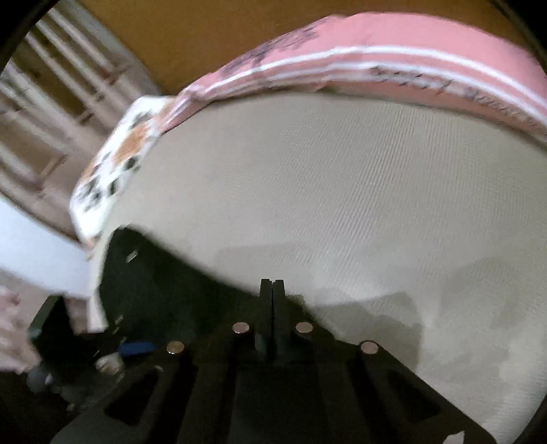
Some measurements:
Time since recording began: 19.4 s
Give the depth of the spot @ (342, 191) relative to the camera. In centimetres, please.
Around 18.6 centimeters
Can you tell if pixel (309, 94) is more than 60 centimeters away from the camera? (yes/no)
No
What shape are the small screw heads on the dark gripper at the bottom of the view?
The screw heads are round.
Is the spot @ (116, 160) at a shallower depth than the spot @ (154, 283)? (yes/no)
No
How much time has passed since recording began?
19.4 seconds
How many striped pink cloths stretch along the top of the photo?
There is one striped pink cloth along the top.
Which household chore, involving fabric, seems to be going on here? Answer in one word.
Laundry
